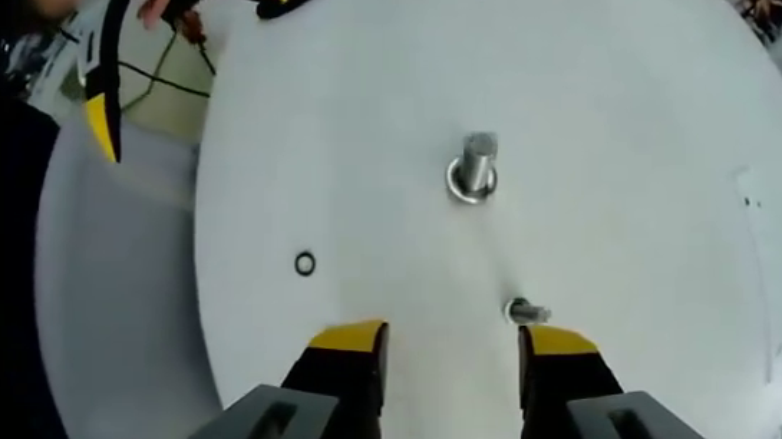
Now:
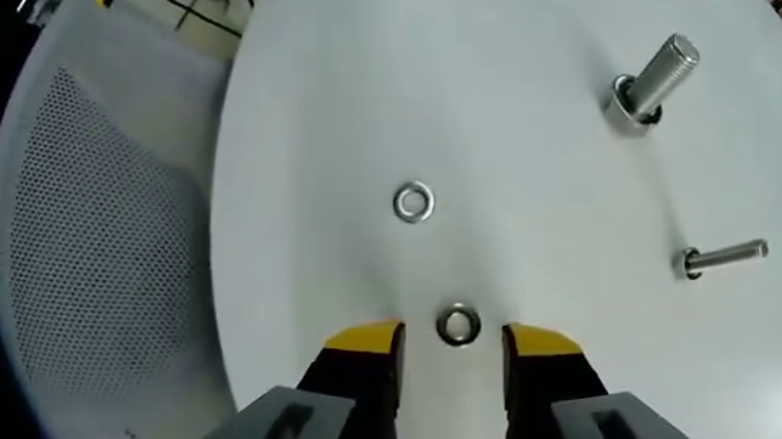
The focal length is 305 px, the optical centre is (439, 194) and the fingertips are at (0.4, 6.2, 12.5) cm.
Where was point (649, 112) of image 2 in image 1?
[479, 189]
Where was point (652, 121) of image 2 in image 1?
[488, 192]
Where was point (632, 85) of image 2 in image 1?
[463, 168]
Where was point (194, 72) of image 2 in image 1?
[166, 158]
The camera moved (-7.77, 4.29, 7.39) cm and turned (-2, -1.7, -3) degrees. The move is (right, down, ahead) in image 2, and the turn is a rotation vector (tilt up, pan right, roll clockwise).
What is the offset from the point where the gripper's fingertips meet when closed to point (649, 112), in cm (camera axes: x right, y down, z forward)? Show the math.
Same point in image 1: (479, 189)
Lens distortion: too large to triangulate
Estimated depth ≈ 13.3 cm
Right of the camera ≈ 11.4 cm
Down from the camera ≈ -4.4 cm
From the fingertips = (right, down, depth) - fingertips = (11.4, -4.4, 13.3) - (0.4, 6.2, 12.5) = (11.0, -10.6, 0.8) cm
Between the fingers? no
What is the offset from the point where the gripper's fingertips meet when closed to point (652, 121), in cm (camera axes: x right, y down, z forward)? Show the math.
Same point in image 1: (488, 192)
Lens distortion: too large to triangulate
Estimated depth ≈ 13.6 cm
Right of the camera ≈ 11.8 cm
Down from the camera ≈ -4.1 cm
From the fingertips = (right, down, depth) - fingertips = (11.8, -4.1, 13.6) - (0.4, 6.2, 12.5) = (11.4, -10.3, 1.1) cm
Between the fingers? no
